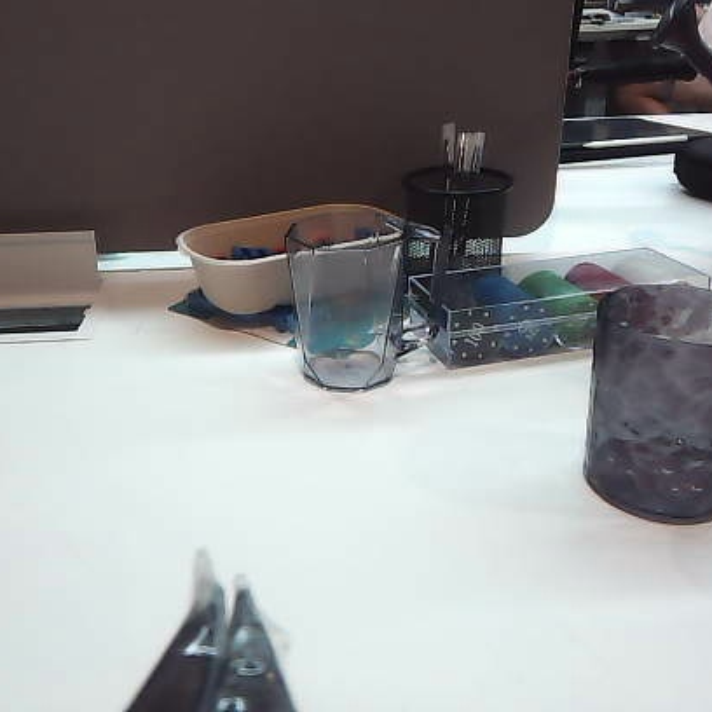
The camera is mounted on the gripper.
How much left-right adjustment before the fingers are lined up with the dark mug at (672, 400)?
right: 7.0 inches
Going 18 inches along the direction the fingers point: short of the dark mug at (672, 400) still? (yes/no)
no
